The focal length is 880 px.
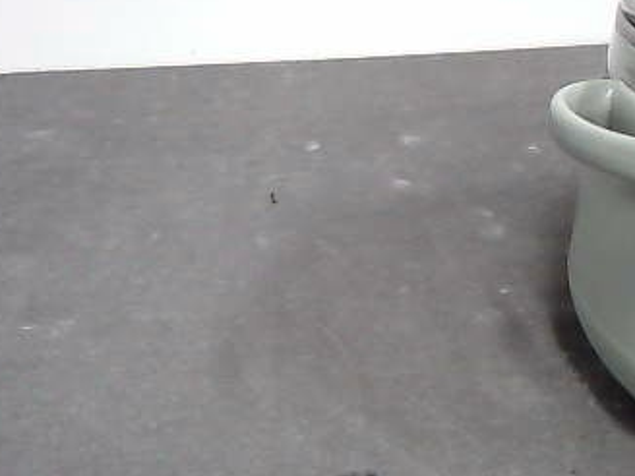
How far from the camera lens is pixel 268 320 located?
15.62 inches

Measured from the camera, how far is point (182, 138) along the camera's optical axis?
1.996 ft

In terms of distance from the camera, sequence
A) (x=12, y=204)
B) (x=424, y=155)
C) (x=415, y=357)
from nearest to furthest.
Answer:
(x=415, y=357) → (x=12, y=204) → (x=424, y=155)

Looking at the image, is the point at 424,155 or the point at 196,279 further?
the point at 424,155

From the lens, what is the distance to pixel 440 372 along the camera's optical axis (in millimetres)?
355

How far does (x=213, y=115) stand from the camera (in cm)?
64.7

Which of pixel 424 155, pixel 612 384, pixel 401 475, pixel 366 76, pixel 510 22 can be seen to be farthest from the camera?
pixel 510 22

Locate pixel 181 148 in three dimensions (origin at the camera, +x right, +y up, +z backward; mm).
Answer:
(-90, 59, -593)

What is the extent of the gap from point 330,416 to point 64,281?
0.171 meters

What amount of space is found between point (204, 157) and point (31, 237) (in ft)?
0.436

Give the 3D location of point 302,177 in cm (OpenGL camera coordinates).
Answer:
(-0.9, 3.7, -54.2)

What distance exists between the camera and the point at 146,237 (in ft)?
1.563

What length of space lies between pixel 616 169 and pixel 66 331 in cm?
25.2

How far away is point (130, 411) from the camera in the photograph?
13.44 inches

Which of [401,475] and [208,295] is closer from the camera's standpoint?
[401,475]

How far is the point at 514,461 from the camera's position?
0.305 meters

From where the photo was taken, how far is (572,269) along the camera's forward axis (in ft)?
1.148

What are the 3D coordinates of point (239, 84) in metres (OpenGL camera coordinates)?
(-0.061, 0.120, -0.710)

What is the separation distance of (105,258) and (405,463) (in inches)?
8.48

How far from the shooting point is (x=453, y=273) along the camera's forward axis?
16.83 inches

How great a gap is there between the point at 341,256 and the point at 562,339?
0.125 metres

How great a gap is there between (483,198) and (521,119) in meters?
0.134

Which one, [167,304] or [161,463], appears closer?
[161,463]
